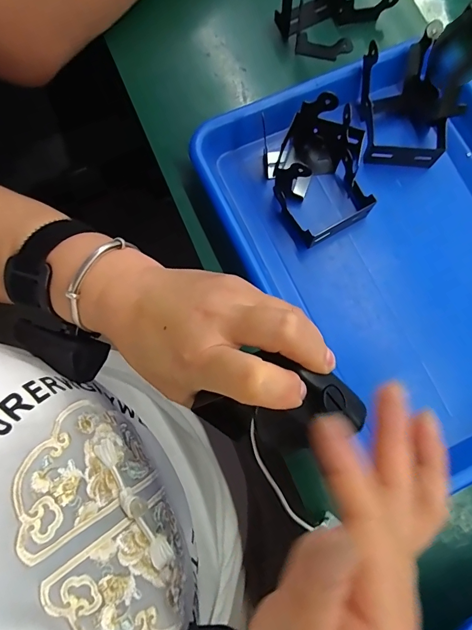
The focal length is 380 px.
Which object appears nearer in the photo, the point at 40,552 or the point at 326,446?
the point at 326,446

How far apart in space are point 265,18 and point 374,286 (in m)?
0.290

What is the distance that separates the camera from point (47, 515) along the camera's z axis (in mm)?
195

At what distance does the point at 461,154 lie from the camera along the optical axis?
32.7cm

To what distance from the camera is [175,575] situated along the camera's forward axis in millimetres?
223

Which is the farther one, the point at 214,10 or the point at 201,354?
the point at 214,10

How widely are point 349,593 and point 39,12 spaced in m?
0.439

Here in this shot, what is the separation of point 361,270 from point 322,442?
185 millimetres

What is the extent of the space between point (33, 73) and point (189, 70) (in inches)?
5.58

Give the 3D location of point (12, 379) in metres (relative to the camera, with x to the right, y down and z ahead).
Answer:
(-0.120, 0.035, 0.210)

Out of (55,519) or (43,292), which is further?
(43,292)

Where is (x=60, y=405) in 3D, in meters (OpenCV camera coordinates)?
(-0.100, 0.051, 0.222)

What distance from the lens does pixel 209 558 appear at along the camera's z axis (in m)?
0.291

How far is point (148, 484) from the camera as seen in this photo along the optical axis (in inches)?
9.74

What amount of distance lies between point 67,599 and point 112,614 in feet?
0.073

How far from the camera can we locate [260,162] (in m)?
0.327

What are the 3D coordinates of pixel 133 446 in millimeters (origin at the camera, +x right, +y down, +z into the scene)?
(-67, 87, 256)

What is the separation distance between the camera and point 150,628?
0.192 metres

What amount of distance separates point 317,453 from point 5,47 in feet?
1.293

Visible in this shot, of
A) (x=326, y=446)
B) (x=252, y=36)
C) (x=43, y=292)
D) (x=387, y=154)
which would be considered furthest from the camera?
(x=252, y=36)

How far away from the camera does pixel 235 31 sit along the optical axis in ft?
1.216

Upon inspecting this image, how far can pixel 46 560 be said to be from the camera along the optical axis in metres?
0.188

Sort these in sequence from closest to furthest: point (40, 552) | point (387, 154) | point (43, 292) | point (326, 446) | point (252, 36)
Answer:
point (326, 446), point (40, 552), point (43, 292), point (387, 154), point (252, 36)
